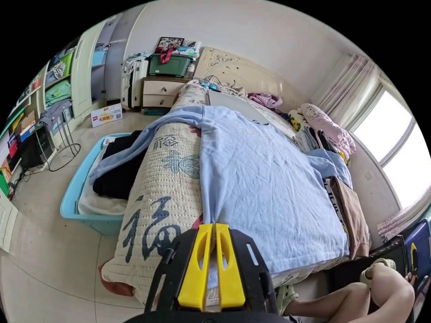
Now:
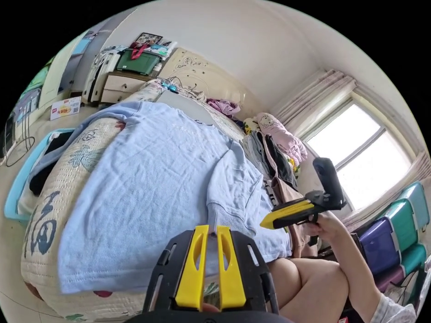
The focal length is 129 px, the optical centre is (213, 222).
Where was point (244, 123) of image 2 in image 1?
[289, 116]
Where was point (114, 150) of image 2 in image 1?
[209, 157]
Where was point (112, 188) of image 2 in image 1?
[225, 195]
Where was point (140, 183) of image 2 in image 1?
[244, 190]
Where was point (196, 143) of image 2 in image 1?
[265, 146]
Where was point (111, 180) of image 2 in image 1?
[221, 188]
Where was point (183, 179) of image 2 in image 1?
[271, 185]
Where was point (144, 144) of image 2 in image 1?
[230, 152]
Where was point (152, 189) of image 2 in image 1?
[255, 195]
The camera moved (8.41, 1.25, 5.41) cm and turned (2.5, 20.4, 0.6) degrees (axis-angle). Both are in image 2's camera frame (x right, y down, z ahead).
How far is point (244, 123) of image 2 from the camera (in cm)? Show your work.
In image 1: (289, 116)
Lens distortion: too large to triangulate
Depth ≈ 140.4 cm
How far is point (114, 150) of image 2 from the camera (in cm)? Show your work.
In image 1: (209, 157)
Lens distortion: too large to triangulate
Depth ≈ 16.5 cm
